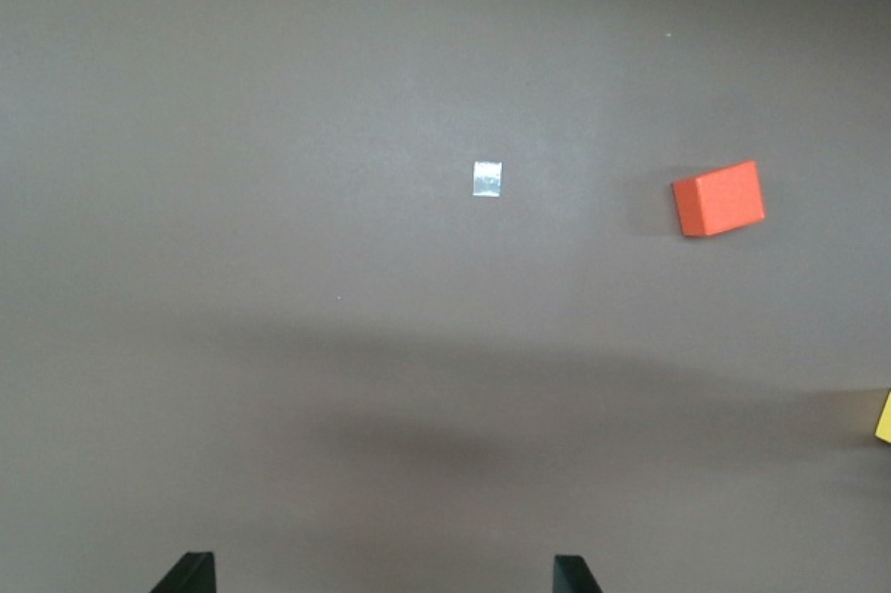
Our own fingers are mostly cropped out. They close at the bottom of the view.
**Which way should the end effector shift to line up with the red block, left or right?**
Right.

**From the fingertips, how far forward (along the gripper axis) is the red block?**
Roughly 32.4 cm.

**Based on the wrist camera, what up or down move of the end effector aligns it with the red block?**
16.0 cm up.

